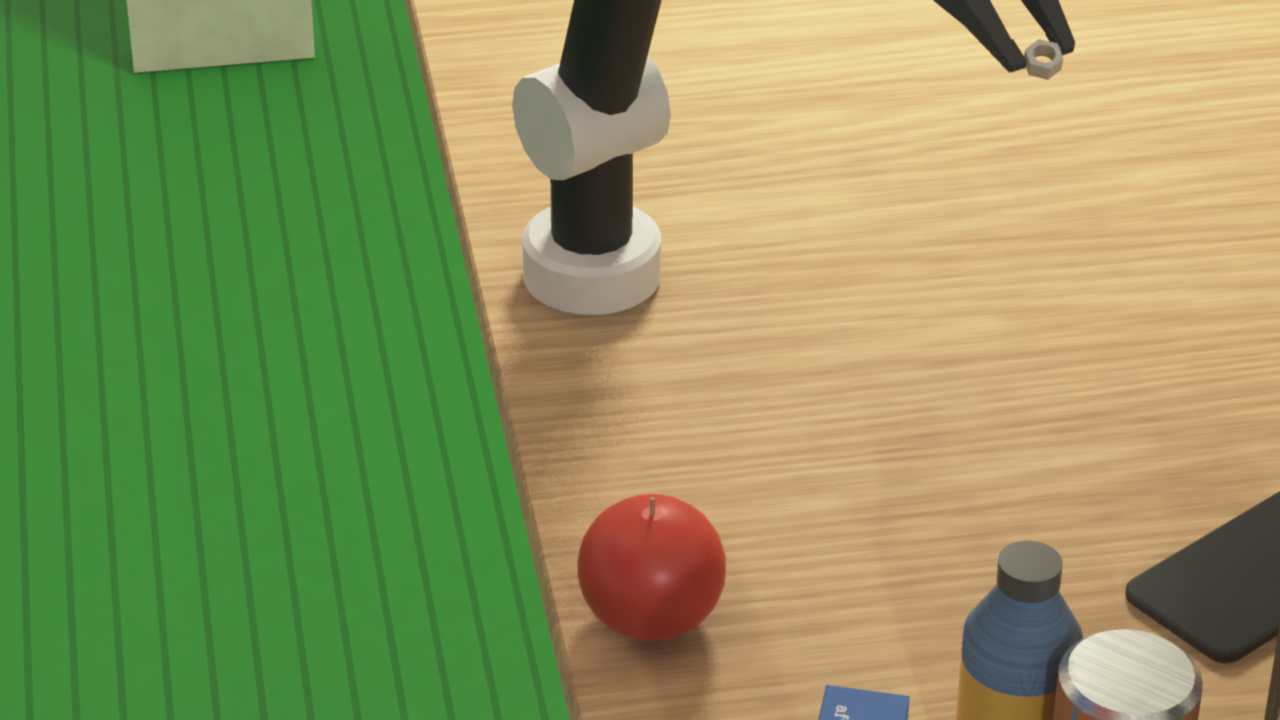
The range from the camera to the bottle near (1016, 639) is 150 centimeters.
The surface at (1009, 230) appears at a camera distance of 198 centimeters.
The camera sees the nut near (1043, 67) at a depth of 149 centimeters.
In terms of distance to the camera, between the surface at (32, 570) and the surface at (1013, 674) the larger belongs to the surface at (32, 570).
The straight-line distance between the nut near (1043, 67) and the bottle near (1016, 639) is 27 centimeters.
The camera is separated from the surface at (1274, 108) by 210 centimeters.
